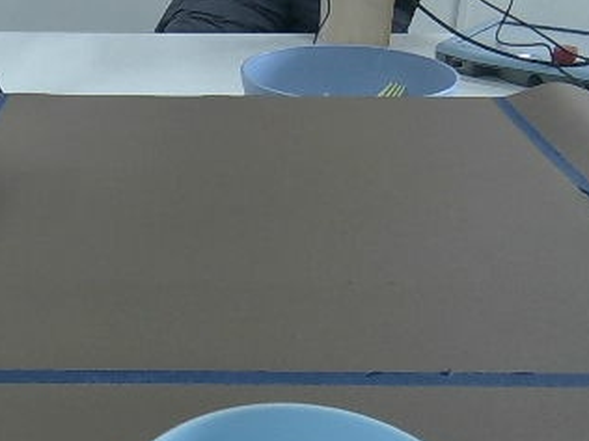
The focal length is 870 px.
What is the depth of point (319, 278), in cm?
43.5
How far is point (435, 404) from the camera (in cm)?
34.5
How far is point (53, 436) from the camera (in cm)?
32.6
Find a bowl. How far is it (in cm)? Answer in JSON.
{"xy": [304, 71], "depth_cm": 85.9}
